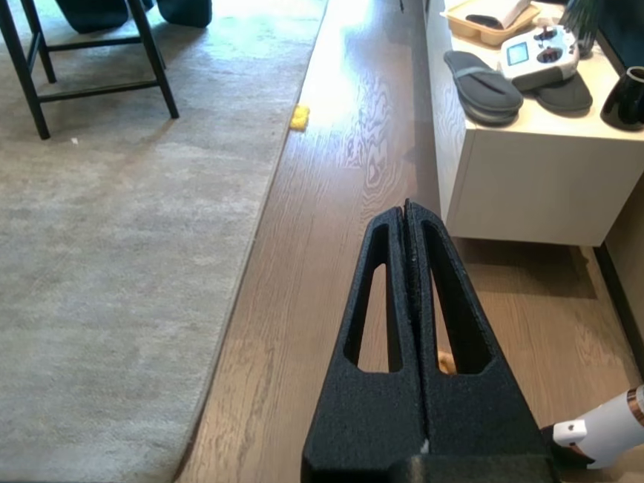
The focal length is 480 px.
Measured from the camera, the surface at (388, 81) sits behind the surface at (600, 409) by 43 inches.
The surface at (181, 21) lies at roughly 84 inches from the camera.
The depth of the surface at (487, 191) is 39 inches.
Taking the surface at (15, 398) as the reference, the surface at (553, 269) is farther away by 9 inches.
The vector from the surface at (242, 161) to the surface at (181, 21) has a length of 41 inches.
